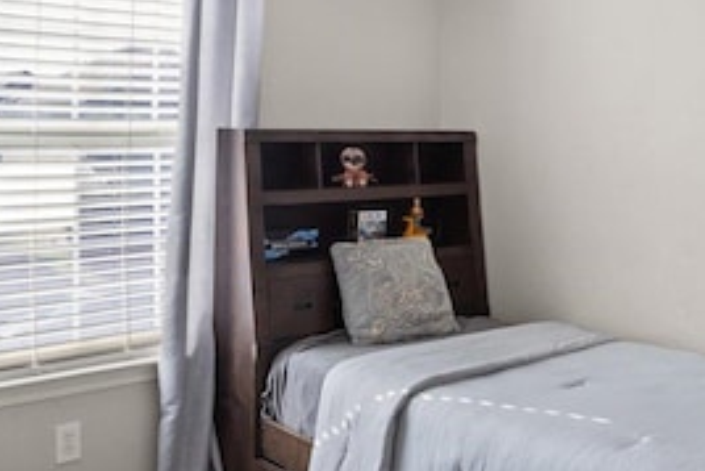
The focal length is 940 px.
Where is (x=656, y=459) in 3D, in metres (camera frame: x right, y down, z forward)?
(0.67, 0.49, 2.04)

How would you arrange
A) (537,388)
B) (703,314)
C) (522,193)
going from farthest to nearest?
(522,193)
(703,314)
(537,388)

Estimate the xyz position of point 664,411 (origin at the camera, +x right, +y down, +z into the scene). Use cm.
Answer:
(79, 45, 233)

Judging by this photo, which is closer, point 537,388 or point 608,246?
point 537,388

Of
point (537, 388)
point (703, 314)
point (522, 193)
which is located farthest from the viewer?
point (522, 193)

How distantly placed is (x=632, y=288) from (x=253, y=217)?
53.9 inches

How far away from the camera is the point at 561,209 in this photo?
3.62 metres

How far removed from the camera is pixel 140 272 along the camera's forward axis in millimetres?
3579

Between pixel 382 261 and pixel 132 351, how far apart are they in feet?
3.11

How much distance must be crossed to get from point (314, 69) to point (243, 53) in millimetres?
388

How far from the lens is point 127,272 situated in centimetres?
356

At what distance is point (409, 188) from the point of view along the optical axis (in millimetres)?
3627

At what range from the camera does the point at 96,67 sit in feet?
11.3

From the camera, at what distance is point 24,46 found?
3304mm

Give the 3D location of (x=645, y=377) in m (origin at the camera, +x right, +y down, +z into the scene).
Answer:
(0.85, 0.42, 2.68)

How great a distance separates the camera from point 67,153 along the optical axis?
3.41 metres

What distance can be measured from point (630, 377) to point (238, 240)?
1434 mm

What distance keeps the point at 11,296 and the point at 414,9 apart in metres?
1.93

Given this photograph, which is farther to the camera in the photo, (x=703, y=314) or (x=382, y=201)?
(x=382, y=201)

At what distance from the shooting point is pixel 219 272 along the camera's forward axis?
3518mm

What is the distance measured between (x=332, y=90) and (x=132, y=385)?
1.33 metres

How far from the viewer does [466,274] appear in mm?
3729
